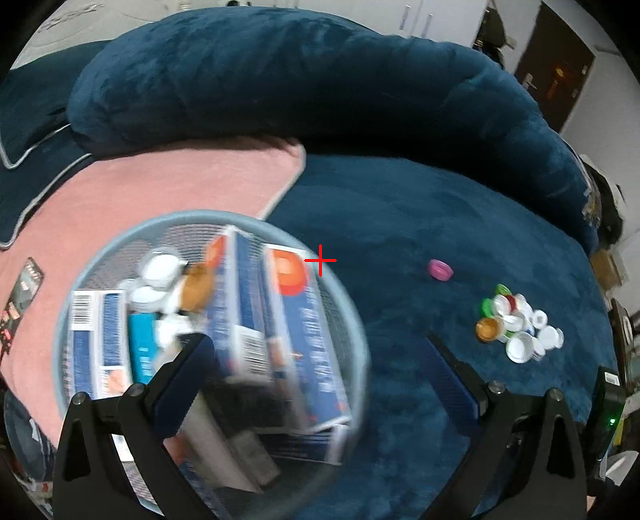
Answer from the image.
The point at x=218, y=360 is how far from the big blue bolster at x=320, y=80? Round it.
39 centimeters
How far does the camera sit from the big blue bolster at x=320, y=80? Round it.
31 centimeters
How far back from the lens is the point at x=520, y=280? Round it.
34 centimeters
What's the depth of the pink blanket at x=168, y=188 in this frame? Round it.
32 centimeters
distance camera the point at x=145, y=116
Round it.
31 centimeters
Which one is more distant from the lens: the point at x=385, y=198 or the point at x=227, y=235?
the point at x=385, y=198
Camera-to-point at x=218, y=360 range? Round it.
13 centimeters
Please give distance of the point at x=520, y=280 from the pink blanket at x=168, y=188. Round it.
62 centimeters
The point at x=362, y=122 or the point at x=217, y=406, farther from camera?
the point at x=362, y=122
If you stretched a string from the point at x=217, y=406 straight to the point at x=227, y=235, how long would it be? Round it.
13 centimeters
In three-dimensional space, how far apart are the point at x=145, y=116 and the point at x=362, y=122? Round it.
41 centimeters
